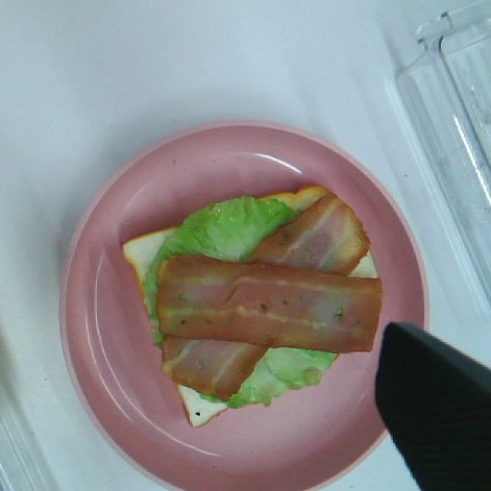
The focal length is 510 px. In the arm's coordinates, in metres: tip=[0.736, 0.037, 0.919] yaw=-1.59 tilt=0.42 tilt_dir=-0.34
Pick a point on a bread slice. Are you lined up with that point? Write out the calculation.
Bread slice: pixel (142, 249)
Where the gripper would land: (121, 291)
Error right in the image ≈ 0.010 m
Error up in the image ≈ 0.025 m
Image right, in the arm's axes = (cos(yaw), sin(yaw)) = (cos(-1.59), sin(-1.59)) = (-0.019, -1.000)
Image up, in the arm's axes = (-sin(yaw), cos(yaw)) = (1.000, -0.019)
Move = error right · image right + error up · image up = 0.010 · (-0.019, -1.000) + 0.025 · (1.000, -0.019) = (0.025, -0.010) m
New position = tip + move = (0.736, 0.037) + (0.025, -0.010) = (0.761, 0.027) m
Length of the move = √(0.025² + (-0.010)²) = 0.027 m
Lined up (within 0.02 m)? 0.027 ≥ 0.02, so no
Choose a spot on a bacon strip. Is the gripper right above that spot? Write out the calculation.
Bacon strip: pixel (264, 304)
Where the gripper would land: (121, 291)
Error right in the image ≈ 0.076 m
Error up in the image ≈ -0.004 m
Image right, in the arm's axes = (cos(yaw), sin(yaw)) = (cos(-1.59), sin(-1.59)) = (-0.019, -1.000)
Image up, in the arm's axes = (-sin(yaw), cos(yaw)) = (1.000, -0.019)
Move = error right · image right + error up · image up = 0.076 · (-0.019, -1.000) + (-0.004) · (1.000, -0.019) = (-0.005, -0.076) m
New position = tip + move = (0.736, 0.037) + (-0.005, -0.076) = (0.731, -0.039) m
Length of the move = √((-0.005)² + (-0.076)²) = 0.076 m
Lined up (within 0.02 m)? 0.076 ≥ 0.02, so no
